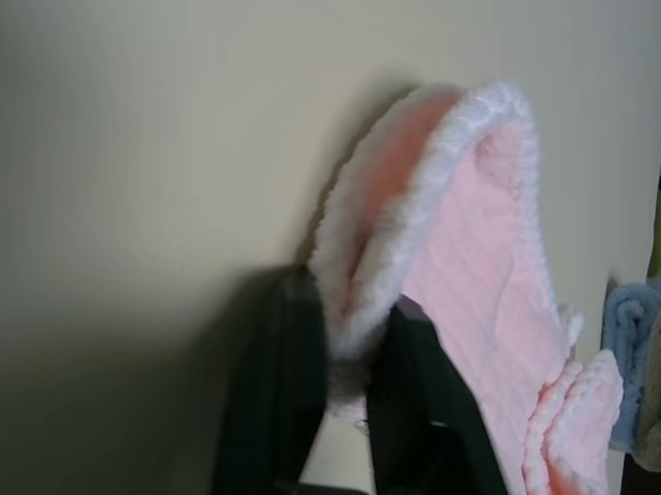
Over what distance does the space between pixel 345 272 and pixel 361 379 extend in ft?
0.083

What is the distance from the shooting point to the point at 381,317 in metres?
0.111

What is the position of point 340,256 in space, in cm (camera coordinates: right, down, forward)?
(0.2, 0.2, 12.0)

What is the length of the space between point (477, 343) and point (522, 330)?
0.040 metres

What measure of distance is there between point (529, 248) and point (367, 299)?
105 mm

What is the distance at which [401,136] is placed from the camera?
132 mm

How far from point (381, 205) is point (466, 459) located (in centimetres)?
6.4

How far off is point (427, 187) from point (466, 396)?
0.171 ft

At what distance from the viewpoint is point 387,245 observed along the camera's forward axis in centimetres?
11.5

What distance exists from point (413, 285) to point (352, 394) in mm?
41

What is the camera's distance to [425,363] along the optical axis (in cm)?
9.5

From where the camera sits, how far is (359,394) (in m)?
0.114

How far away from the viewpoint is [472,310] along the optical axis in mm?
169

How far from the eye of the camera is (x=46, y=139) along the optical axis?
89 millimetres

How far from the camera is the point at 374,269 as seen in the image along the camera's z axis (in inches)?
4.49

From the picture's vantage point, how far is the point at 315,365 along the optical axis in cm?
8.7

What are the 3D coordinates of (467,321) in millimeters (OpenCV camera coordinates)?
(46, 25, 168)

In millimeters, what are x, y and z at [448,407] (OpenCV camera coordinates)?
(21, 28, 86)
